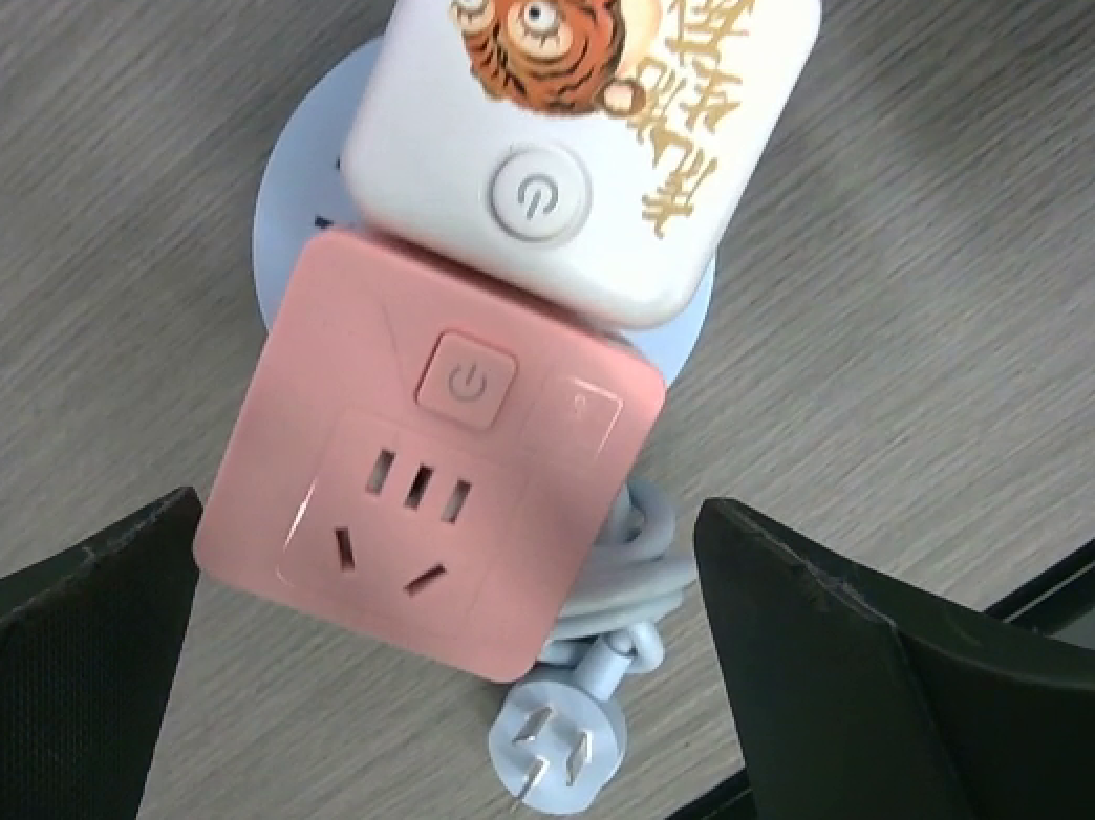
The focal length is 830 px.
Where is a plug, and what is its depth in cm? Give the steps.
Position in the image: (561, 730)
Opposite edges: (495, 717), (626, 727)
Size in pixels = sqrt((626 - 495)^2 + (727 - 717)^2) = 131 px
True size: about 3.7 cm
Depth = focal length * true size / size in pixels = 830 * 3.7 / 131 = 23.4 cm
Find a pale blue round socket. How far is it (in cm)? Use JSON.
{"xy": [303, 196], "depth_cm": 17.3}
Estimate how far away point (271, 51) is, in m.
0.19
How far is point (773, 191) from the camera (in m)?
0.20
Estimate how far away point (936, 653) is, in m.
0.08
